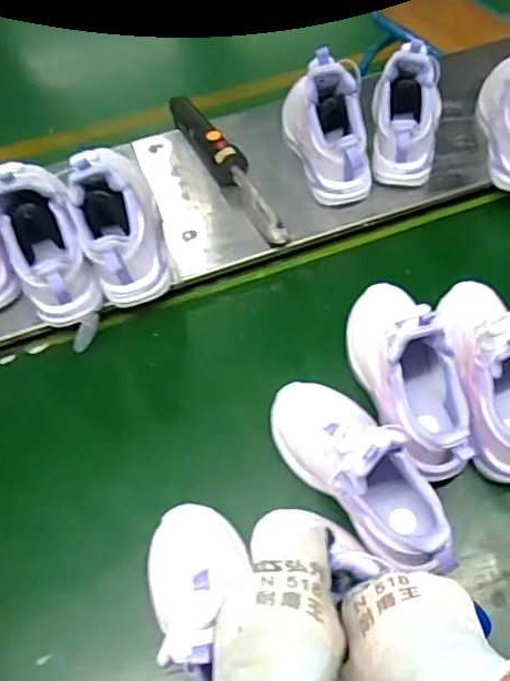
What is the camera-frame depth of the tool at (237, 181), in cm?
75.0
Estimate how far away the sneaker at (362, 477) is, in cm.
54.7
